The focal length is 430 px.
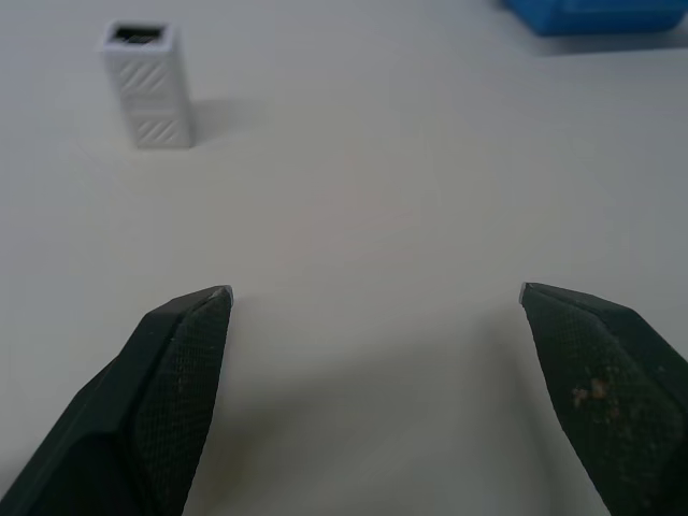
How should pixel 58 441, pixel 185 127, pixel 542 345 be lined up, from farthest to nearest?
pixel 185 127 → pixel 542 345 → pixel 58 441

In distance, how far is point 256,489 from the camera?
0.089 metres

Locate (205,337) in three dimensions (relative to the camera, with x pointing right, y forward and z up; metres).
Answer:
(-0.027, 0.083, -0.015)

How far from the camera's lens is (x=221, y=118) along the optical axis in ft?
0.555

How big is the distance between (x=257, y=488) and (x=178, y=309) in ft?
0.139

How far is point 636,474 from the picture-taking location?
2.44 inches

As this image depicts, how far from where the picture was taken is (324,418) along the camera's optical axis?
0.328 feet

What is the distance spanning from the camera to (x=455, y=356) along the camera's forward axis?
110 millimetres

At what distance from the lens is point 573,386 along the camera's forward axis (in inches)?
3.07

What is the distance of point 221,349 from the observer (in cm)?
9.2

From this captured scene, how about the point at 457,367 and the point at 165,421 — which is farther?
the point at 457,367

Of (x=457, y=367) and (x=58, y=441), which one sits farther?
(x=457, y=367)

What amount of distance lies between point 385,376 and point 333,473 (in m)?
0.026

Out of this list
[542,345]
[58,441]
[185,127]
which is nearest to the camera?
[58,441]

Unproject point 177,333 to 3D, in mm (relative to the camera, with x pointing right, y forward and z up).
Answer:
(-28, 71, -12)

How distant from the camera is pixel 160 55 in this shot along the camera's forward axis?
128 millimetres

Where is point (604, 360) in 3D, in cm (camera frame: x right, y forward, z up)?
(4.3, 6.9, -1.7)

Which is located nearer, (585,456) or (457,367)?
(585,456)

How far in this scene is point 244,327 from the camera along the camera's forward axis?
0.111 metres

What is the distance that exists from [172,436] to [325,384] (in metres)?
0.044

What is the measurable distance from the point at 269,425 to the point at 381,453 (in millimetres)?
26

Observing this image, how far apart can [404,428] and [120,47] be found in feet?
0.439
